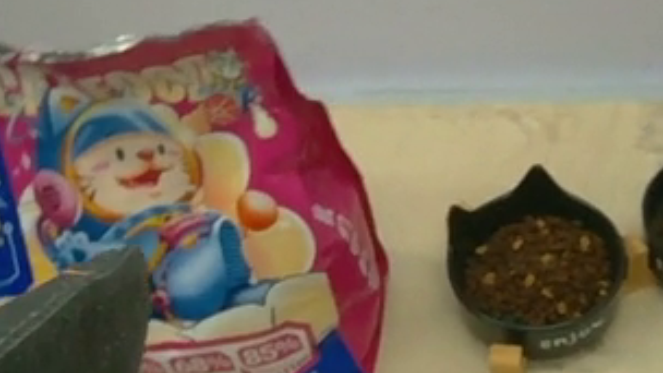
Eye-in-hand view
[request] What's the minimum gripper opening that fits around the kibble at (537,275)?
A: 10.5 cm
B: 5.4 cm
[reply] A
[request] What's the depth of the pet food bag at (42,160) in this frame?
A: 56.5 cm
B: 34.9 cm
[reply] A
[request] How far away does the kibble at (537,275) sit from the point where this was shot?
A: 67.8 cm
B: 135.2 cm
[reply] A
